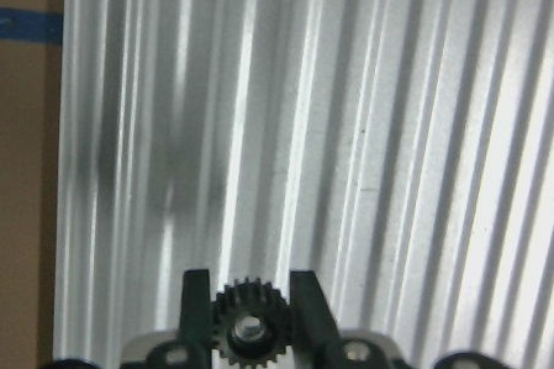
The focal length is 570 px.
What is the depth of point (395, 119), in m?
0.186
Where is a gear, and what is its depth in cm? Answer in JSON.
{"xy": [252, 321], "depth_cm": 14.2}
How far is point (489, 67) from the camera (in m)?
0.182
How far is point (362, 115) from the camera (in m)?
0.186
